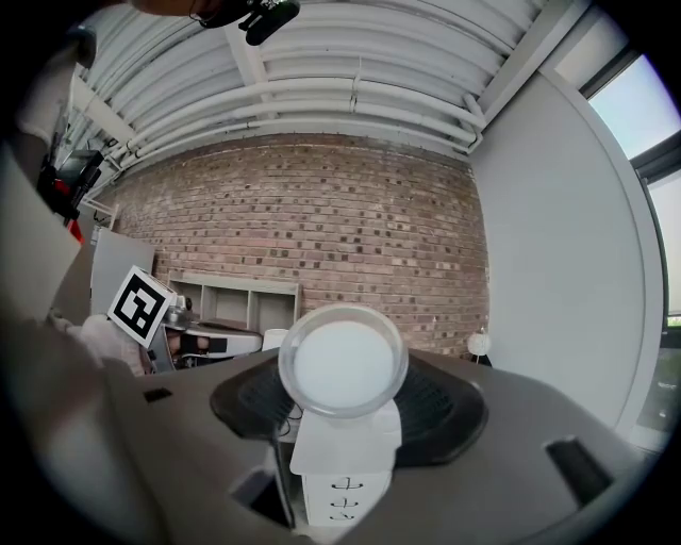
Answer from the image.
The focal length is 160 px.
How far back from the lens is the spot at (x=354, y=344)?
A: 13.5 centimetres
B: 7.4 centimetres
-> B
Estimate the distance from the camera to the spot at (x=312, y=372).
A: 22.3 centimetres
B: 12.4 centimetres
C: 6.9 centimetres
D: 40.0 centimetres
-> C
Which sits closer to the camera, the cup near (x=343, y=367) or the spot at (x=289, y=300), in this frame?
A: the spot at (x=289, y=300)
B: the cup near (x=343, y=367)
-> B
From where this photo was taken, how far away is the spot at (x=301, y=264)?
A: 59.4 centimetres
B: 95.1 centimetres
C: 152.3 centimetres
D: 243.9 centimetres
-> B
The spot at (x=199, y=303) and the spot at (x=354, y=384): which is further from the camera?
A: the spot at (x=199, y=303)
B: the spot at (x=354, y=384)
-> A
